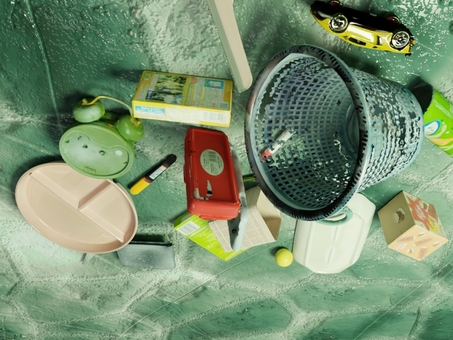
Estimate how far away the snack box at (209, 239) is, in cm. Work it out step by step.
Opposite edges: (178, 217), (238, 254)
Real size ≈ 14.9 cm
Size in pixels = √((238 − 178)² + (254 − 217)²) = 70 px
Focal length ≈ 430 px
Depth = focal length × real size ÷ size in pixels = 430 × 14.9 ÷ 70 = 91.5 cm
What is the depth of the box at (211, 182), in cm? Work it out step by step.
Opposite edges: (216, 130), (231, 250)
Real size ≈ 19.4 cm
Size in pixels = √((231 − 216)² + (250 − 130)²) = 121 px
Depth = focal length × real size ÷ size in pixels = 430 × 19.4 ÷ 121 = 68.9 cm
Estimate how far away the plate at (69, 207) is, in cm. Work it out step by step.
Opposite edges: (16, 185), (136, 231)
Real size ≈ 24.7 cm
Size in pixels = √((136 − 16)² + (231 − 185)²) = 129 px
Depth = focal length × real size ÷ size in pixels = 430 × 24.7 ÷ 129 = 82.3 cm
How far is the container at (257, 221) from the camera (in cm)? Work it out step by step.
Opposite edges: (224, 251), (277, 209)
Real size ≈ 13.1 cm
Size in pixels = √((277 − 224)² + (251 − 209)²) = 68 px
Depth = focal length × real size ÷ size in pixels = 430 × 13.1 ÷ 68 = 82.8 cm
